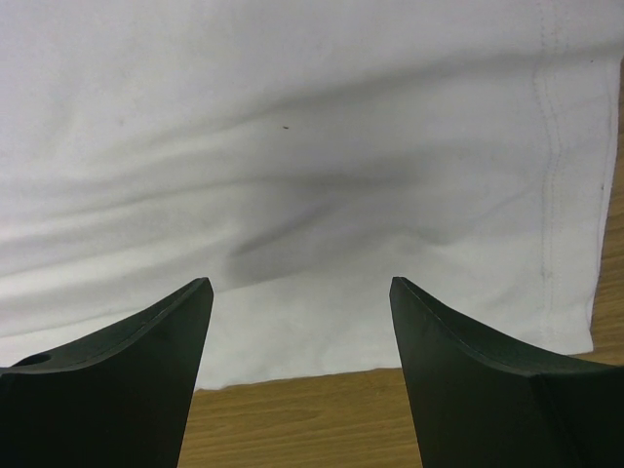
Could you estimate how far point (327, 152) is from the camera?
0.488 ft

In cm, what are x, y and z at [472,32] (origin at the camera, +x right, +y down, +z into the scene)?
(5.2, -6.7, 12.4)

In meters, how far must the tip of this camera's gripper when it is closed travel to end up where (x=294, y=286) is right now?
0.035

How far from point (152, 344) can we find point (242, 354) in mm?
119

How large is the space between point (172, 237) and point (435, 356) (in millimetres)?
127

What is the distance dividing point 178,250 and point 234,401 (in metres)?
0.110

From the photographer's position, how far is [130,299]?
195 millimetres

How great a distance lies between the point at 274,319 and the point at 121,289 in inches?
3.09

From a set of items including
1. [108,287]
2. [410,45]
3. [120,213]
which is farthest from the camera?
[108,287]

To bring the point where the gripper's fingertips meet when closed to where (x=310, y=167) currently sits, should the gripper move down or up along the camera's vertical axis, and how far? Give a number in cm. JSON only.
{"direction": "up", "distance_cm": 4.7}

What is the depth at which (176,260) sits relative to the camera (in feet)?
0.592

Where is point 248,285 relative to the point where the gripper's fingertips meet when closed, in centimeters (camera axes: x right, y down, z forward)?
(-2.6, 0.4, 3.6)

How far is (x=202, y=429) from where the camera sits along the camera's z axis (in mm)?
250

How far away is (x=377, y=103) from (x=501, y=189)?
61 mm

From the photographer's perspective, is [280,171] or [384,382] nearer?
[280,171]

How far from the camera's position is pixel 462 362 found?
7.9 centimetres

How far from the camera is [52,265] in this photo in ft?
0.609

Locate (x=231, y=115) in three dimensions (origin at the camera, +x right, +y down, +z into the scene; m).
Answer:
(-0.031, -0.045, 0.144)

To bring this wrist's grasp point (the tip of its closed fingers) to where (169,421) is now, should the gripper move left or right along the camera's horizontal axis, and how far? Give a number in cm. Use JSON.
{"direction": "left", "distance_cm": 3.5}

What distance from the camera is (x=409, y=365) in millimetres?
122

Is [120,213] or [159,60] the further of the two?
[120,213]

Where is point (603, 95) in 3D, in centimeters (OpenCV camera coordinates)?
(10.0, -4.9, 13.1)

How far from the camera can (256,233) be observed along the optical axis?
0.557 feet

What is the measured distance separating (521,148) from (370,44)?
68 mm

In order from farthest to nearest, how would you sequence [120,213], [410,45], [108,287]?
[108,287]
[120,213]
[410,45]

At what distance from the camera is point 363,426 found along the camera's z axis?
23.6cm
